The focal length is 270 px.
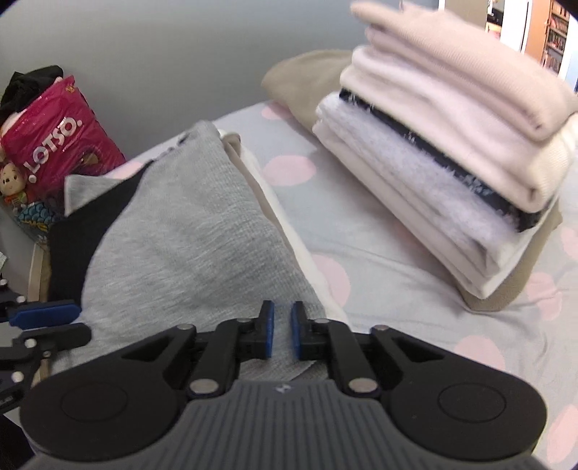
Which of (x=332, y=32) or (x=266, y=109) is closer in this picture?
(x=266, y=109)

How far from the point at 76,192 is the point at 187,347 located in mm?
249

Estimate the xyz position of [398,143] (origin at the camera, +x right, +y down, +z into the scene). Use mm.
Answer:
(101, -89, 213)

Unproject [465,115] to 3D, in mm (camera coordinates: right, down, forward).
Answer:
(119, -85, 134)

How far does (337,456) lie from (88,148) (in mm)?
1139

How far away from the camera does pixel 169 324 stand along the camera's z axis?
0.15 m

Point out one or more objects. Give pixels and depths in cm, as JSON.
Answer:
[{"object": "pink bag", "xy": [61, 145], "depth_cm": 68.7}]

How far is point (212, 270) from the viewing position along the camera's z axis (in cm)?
15.8

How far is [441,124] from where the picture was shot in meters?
0.16

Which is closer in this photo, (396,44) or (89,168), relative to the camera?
(396,44)

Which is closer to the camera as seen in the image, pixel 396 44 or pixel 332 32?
pixel 396 44

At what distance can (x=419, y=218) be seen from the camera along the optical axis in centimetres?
22.5

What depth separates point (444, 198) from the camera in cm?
18.7

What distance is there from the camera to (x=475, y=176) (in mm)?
159

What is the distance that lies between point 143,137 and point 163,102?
0.683 ft

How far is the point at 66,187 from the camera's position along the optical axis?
0.689 ft

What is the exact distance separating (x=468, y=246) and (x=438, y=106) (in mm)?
112

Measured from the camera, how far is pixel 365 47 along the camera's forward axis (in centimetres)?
17.6
